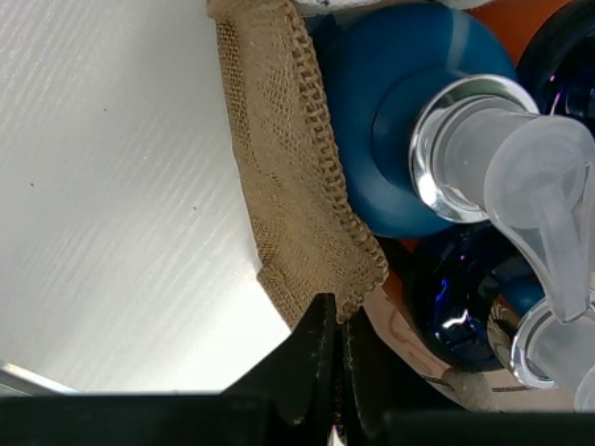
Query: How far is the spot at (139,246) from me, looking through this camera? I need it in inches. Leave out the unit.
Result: 10.3
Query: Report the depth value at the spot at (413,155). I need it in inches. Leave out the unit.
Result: 4.1
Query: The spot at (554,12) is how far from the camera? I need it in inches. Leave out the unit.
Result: 5.0
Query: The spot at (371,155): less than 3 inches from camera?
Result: No.
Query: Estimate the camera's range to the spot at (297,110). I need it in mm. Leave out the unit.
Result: 105
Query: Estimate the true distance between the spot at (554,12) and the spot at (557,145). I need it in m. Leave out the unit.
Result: 0.064
